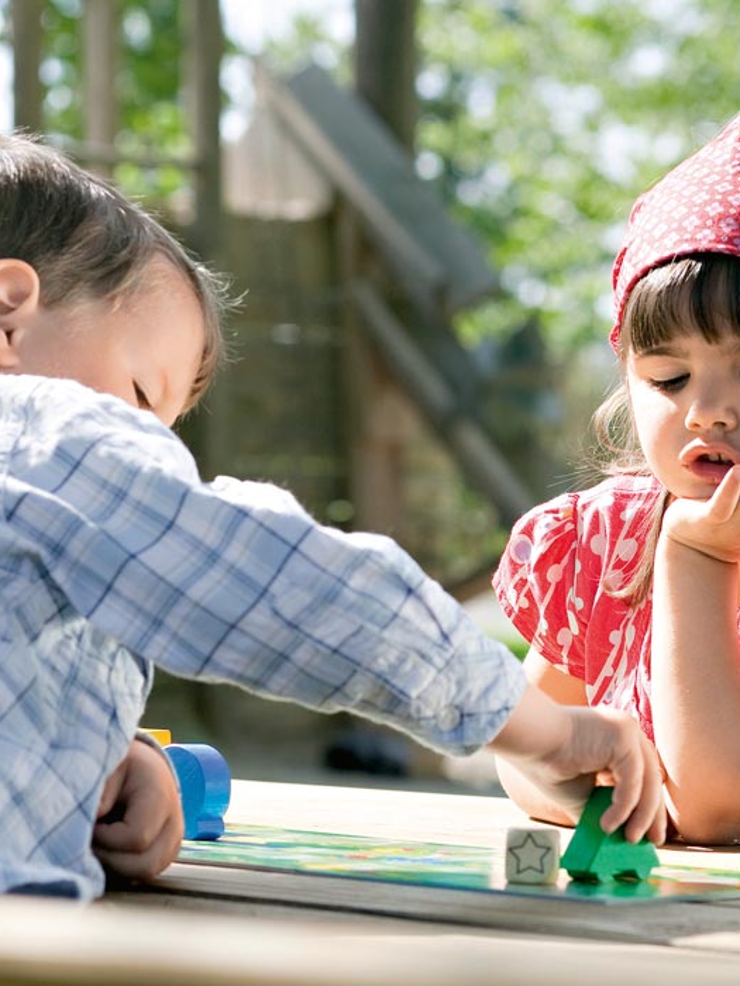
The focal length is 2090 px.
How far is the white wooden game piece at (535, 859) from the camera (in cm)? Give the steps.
Endpoints: (532, 825), (532, 887)
Physical size: about 6.1 cm
Apparent size = 887 - 825 = 62 px
Depth = focal length * physical size / apparent size = 2090 * 6.1 / 62 = 205.6 cm
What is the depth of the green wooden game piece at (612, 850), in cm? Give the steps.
Endpoints: (560, 859), (659, 859)
Physical size: about 9.8 cm
Apparent size = 659 - 560 = 99 px
Depth = focal length * physical size / apparent size = 2090 * 9.8 / 99 = 206.9 cm
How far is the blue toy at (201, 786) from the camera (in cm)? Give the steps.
Endpoints: (193, 744), (215, 840)
Physical size: about 12.0 cm
Apparent size = sqrt((215 - 193)^2 + (840 - 744)^2) = 98 px
Depth = focal length * physical size / apparent size = 2090 * 12.0 / 98 = 255.9 cm
